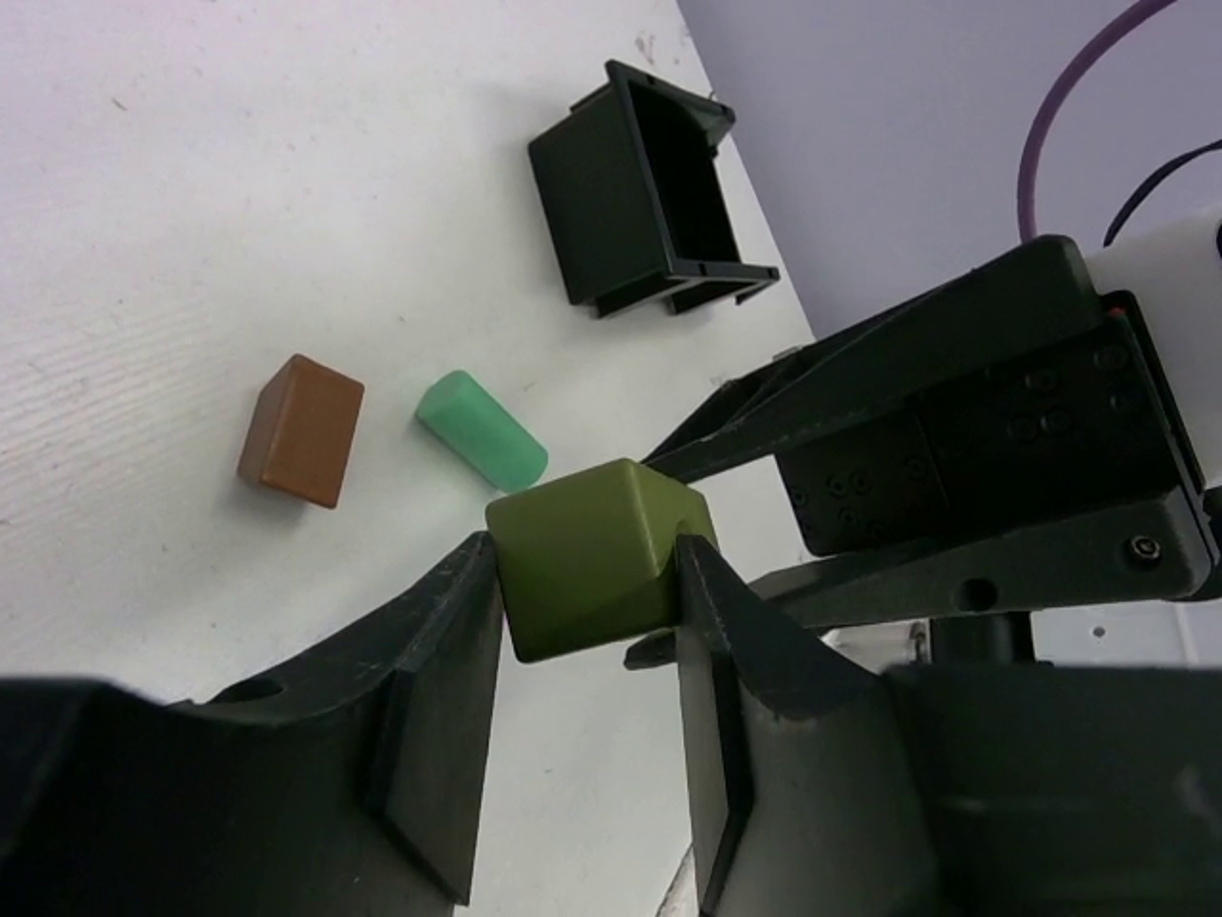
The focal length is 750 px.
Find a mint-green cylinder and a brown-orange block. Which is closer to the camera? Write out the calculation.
Mint-green cylinder: at (484, 428), depth ≈ 34.0 cm
Brown-orange block: at (302, 430), depth ≈ 27.0 cm
Depths: 27.0 < 34.0
Closer to the camera: brown-orange block
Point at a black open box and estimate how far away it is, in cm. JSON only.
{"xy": [640, 188], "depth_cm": 40.3}
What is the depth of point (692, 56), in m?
0.657
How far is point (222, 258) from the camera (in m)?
0.285
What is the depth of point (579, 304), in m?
0.458
